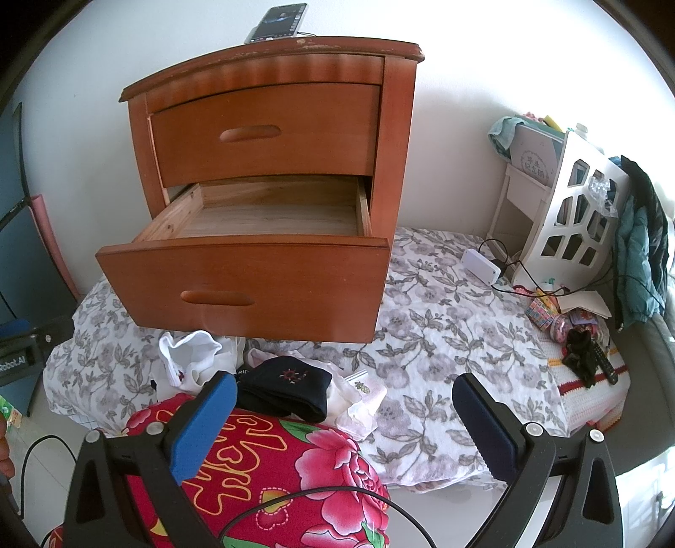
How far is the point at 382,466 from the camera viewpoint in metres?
0.316

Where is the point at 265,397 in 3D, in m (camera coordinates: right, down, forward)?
(-0.088, 0.116, 0.274)

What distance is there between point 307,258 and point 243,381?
0.165m

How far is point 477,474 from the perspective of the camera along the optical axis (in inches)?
11.89

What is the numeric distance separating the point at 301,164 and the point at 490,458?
0.411 metres

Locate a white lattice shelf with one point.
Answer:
(578, 210)

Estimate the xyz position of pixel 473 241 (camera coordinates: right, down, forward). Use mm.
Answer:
(437, -184, 770)

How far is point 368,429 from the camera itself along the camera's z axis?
0.316m

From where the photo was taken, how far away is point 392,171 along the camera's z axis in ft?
1.181

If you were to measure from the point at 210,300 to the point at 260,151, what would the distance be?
240mm

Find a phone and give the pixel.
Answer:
(278,21)

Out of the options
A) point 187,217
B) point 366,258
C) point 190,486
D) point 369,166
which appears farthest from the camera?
point 187,217

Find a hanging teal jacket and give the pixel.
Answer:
(641,252)

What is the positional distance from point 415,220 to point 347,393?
0.665 metres

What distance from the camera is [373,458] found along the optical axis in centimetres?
32.5

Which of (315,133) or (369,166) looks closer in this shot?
(315,133)

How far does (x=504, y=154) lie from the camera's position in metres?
0.595

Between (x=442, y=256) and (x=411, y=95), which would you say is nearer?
(x=411, y=95)

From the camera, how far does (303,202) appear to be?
0.511 m

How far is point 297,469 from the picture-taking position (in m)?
0.177
